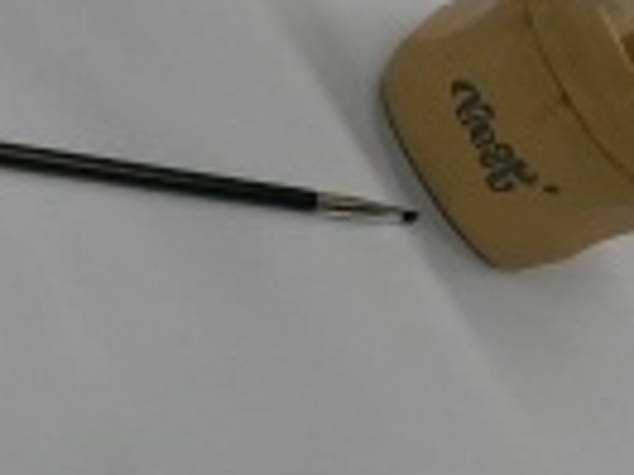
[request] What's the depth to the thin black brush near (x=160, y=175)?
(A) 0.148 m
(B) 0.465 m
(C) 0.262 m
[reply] (C) 0.262 m
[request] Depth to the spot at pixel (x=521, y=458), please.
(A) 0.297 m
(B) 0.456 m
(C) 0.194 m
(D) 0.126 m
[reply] (A) 0.297 m
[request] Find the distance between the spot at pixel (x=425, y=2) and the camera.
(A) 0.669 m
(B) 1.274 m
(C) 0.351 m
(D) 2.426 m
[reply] (C) 0.351 m
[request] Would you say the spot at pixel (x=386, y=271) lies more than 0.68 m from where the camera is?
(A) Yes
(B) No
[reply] (B) No
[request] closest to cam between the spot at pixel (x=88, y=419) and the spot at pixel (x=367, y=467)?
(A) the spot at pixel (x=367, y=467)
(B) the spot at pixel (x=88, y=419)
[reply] (B) the spot at pixel (x=88, y=419)
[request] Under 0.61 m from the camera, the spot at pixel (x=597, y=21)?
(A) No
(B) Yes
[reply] (B) Yes
